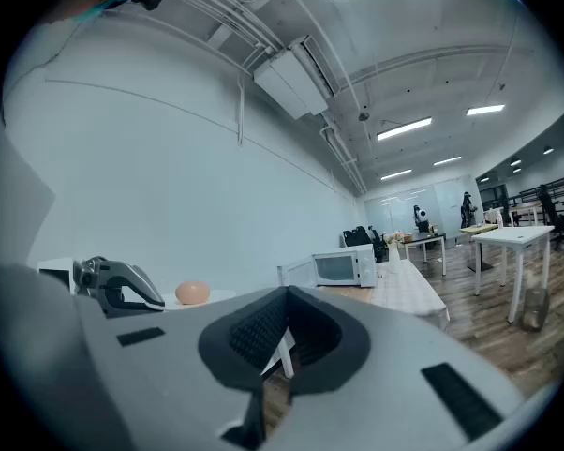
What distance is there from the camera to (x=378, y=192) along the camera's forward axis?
5126mm

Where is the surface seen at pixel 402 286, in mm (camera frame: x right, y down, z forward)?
(702, 369, 641)

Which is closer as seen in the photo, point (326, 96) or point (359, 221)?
point (326, 96)

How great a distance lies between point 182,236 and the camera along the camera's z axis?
2.279 ft

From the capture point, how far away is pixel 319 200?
88.97 inches

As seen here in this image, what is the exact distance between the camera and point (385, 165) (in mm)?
4556

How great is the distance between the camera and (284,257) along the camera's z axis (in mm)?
1350

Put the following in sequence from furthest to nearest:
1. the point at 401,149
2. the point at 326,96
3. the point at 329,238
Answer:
the point at 401,149
the point at 329,238
the point at 326,96

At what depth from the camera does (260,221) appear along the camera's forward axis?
1186mm

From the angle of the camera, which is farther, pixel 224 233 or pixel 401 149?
pixel 401 149

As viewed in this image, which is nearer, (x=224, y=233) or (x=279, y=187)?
(x=224, y=233)

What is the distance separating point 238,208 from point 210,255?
0.396m

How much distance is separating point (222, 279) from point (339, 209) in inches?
118.19

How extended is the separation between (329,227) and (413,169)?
4823 millimetres

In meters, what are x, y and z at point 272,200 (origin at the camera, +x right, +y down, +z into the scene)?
(-0.096, -0.244, 1.348)

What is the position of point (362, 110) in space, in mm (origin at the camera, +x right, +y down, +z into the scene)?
(1704, -2475, 2236)

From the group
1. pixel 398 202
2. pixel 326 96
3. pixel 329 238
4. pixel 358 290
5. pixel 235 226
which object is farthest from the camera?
pixel 398 202

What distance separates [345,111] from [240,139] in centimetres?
268.0

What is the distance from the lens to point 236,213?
3.304 feet

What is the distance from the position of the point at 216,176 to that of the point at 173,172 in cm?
29.2

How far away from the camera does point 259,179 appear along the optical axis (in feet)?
4.140

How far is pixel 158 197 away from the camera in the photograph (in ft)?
2.020

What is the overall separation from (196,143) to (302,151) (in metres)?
1.743
